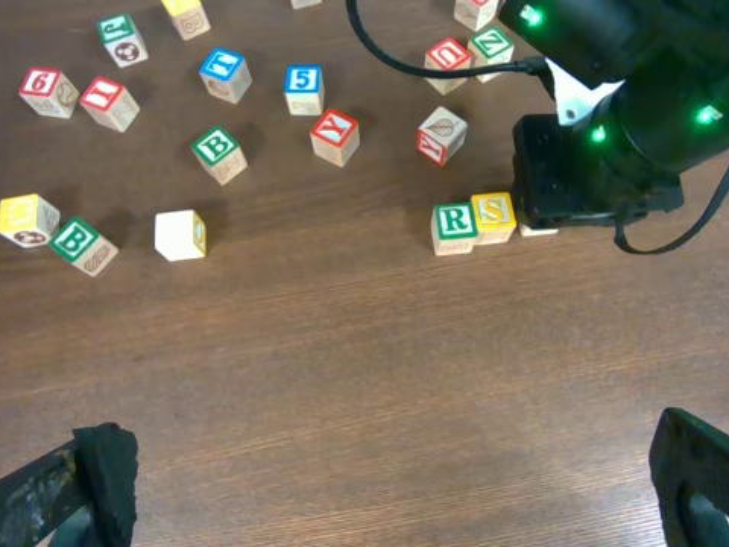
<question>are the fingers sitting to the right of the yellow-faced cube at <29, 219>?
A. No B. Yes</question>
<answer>B.</answer>
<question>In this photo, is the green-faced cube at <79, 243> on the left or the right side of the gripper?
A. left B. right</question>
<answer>A.</answer>
